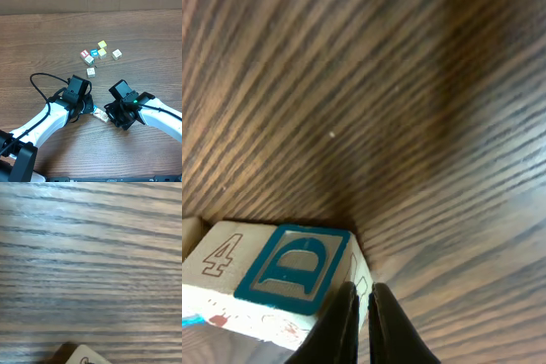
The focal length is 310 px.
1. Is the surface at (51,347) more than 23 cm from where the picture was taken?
no
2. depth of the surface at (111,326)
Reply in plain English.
The surface at (111,326) has a depth from the camera of 12.8 cm.
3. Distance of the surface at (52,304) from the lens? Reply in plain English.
The distance between the camera and the surface at (52,304) comes out to 11.9 cm.
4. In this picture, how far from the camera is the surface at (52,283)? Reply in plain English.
The estimated depth of the surface at (52,283) from the camera is 11.7 cm.
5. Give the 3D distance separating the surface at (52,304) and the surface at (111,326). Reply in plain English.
The surface at (52,304) and the surface at (111,326) are 2.7 cm apart.
